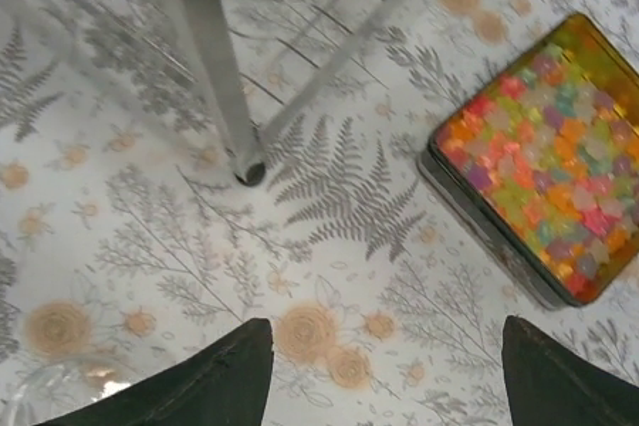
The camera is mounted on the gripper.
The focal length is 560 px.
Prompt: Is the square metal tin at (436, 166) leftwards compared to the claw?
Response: no

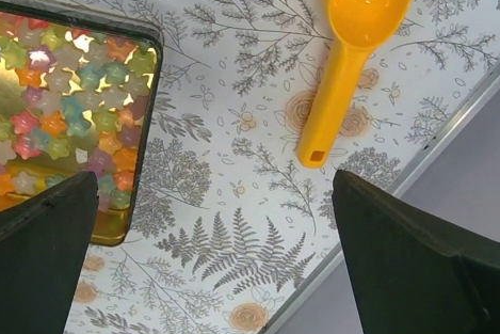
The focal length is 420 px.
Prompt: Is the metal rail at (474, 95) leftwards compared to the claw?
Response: no

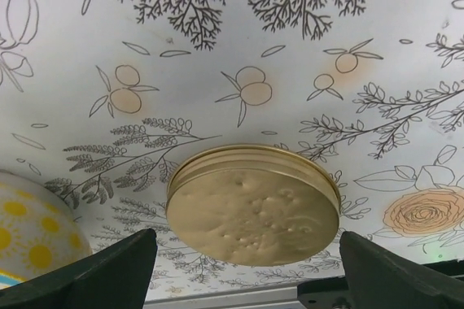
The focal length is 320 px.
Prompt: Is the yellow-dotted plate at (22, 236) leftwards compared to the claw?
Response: yes

